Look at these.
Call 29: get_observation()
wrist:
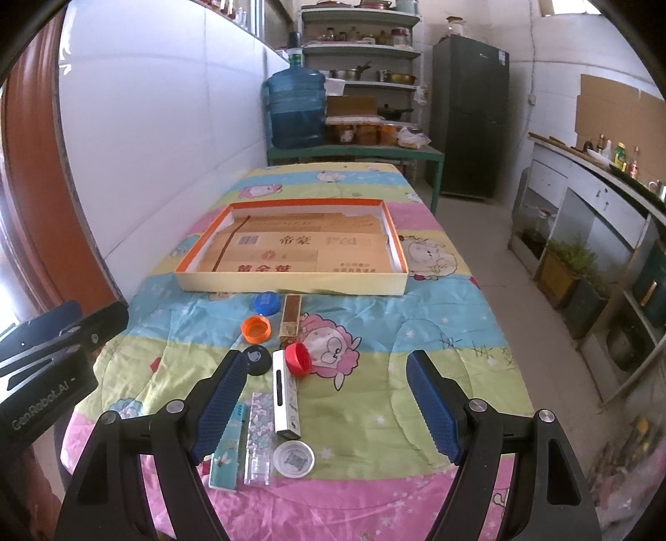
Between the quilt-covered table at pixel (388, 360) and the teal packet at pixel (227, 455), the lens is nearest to the teal packet.
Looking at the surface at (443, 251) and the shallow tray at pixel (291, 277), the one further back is the surface at (443, 251).
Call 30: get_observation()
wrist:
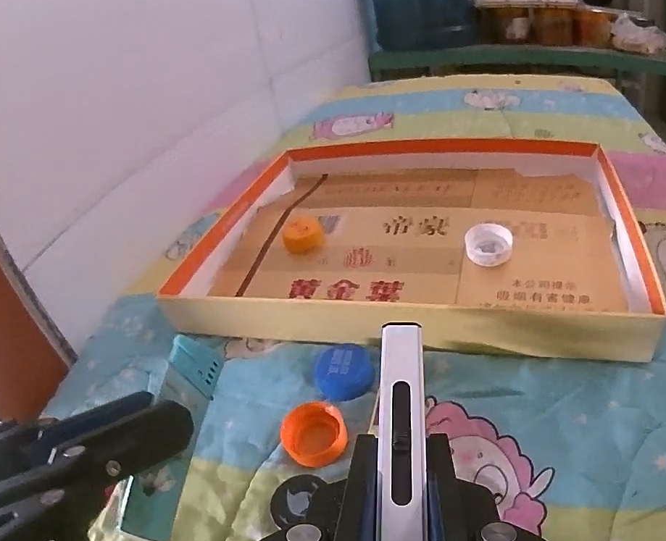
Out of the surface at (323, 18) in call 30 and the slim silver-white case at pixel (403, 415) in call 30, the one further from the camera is the surface at (323, 18) in call 30.
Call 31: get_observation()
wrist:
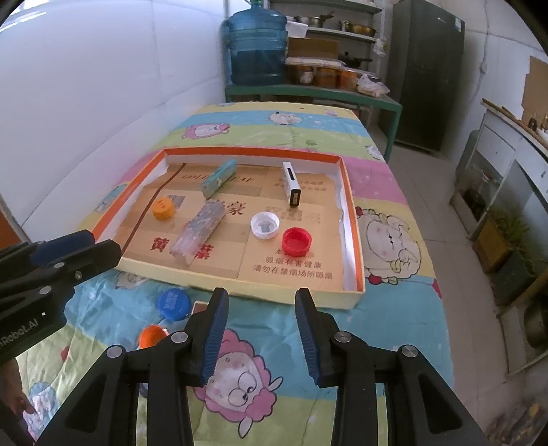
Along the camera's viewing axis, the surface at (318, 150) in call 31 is 406mm out.
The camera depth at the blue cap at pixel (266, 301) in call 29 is 283mm.
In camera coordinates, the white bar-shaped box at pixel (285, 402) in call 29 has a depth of 183mm.
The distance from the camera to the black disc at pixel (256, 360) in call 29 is 226mm.
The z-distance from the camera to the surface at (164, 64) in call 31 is 414mm.
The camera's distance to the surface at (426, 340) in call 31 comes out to 159mm.
